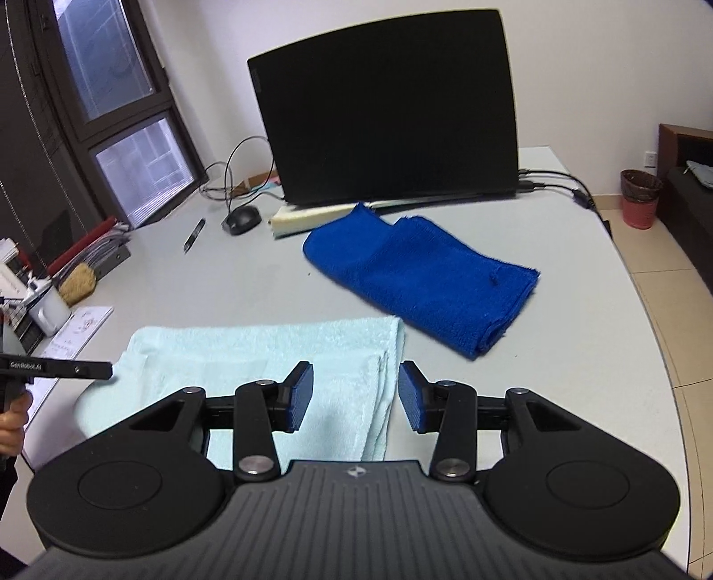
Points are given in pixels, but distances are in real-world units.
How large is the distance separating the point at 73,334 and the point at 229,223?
433 mm

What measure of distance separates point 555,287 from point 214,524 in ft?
0.84

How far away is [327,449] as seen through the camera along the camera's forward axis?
0.18 m

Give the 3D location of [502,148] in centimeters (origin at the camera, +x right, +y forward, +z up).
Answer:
(16.5, 31.9, 15.5)

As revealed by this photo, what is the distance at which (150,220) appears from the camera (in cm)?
141.0

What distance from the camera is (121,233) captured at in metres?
0.84

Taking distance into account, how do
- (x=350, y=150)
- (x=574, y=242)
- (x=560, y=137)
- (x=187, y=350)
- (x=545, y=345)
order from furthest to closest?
(x=560, y=137) > (x=350, y=150) > (x=187, y=350) > (x=574, y=242) > (x=545, y=345)

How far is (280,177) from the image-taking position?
423mm

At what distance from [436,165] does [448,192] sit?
37mm

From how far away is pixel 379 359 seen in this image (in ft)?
0.75

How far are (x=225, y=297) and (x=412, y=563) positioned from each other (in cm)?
38.6

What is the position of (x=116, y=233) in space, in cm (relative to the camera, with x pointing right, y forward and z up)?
(-71.3, 81.7, 17.1)

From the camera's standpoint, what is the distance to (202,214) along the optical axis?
752 millimetres

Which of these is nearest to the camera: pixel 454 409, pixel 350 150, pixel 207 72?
pixel 454 409

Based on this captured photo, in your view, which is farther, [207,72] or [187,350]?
[207,72]

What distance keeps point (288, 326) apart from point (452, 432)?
22.4 cm

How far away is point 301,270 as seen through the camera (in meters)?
0.37

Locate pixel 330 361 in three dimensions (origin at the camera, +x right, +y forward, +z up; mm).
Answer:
(-16, 241, -52)

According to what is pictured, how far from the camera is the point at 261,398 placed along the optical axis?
88mm

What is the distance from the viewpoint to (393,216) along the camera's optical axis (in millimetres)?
386

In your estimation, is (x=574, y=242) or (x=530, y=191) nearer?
(x=574, y=242)

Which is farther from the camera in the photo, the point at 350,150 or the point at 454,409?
the point at 350,150

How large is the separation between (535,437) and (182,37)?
7.205 ft
